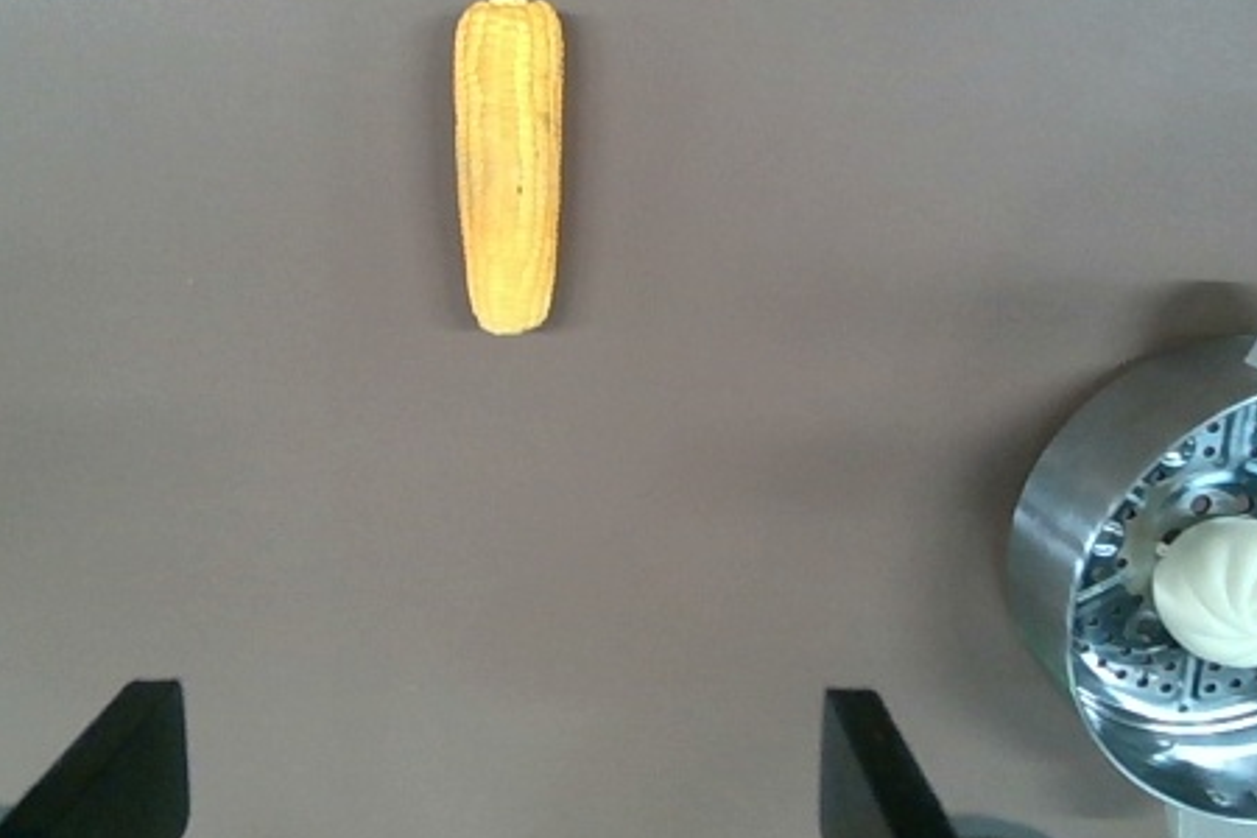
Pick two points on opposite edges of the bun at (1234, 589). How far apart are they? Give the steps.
True size ≈ 7.6 cm
Endpoints: (1234, 518), (1234, 666)
Size in the image = 666 − 518 = 148 px
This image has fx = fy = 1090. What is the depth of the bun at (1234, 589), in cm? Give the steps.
Depth = focal length × true size ÷ size in the image = 1090 × 7.6 ÷ 148 = 56.0 cm
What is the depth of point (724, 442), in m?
0.573
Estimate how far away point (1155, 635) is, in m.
0.599
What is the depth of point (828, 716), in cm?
14.6
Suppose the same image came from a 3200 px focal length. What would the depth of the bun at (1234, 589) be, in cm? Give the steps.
Depth = focal length × true size ÷ size in the image = 3200 × 7.6 ÷ 148 = 164.3 cm
